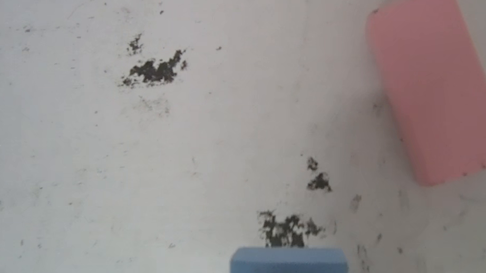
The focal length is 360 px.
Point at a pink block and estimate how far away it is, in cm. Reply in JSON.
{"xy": [437, 88], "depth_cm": 12.0}
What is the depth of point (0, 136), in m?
0.155
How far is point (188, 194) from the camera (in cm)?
14.2
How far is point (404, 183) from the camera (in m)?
0.132
